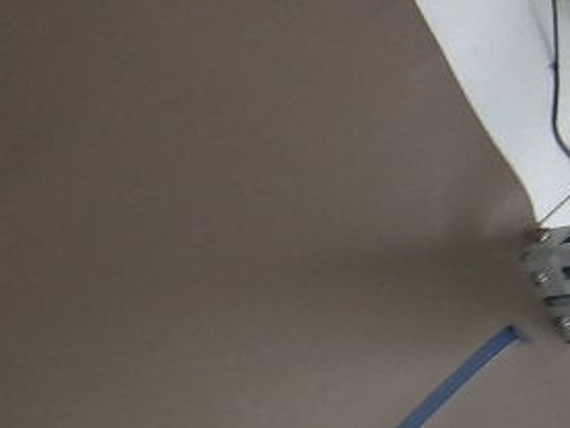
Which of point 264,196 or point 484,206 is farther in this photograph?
point 484,206

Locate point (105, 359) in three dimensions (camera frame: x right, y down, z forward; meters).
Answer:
(-0.082, 0.066, 0.428)

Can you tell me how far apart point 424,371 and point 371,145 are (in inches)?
5.02

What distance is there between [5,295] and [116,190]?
73mm

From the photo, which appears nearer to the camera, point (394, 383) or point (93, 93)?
point (93, 93)

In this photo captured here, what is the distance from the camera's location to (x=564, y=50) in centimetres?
77.7

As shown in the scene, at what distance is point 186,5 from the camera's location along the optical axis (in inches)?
19.00

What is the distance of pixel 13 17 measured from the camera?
0.432 meters

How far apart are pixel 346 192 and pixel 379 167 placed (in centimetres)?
2.7

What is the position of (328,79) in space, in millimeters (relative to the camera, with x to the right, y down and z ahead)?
(23, -72, 523)

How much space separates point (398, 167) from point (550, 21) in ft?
0.980

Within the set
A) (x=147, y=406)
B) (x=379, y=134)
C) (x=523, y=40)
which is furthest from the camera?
(x=523, y=40)

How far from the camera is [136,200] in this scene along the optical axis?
0.450 m

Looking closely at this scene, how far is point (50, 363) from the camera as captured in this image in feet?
1.360

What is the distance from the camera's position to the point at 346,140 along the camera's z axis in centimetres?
52.4

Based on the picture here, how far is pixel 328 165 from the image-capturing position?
514mm

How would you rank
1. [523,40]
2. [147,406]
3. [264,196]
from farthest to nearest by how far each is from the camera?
[523,40] > [264,196] > [147,406]

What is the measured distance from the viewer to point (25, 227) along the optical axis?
418mm

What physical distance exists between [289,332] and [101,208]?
116 mm

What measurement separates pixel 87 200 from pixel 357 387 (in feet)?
0.572

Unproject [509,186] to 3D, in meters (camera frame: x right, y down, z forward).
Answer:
(0.131, -0.016, 0.578)

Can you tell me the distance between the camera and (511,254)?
0.573 metres

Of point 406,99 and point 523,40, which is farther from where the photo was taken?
point 523,40
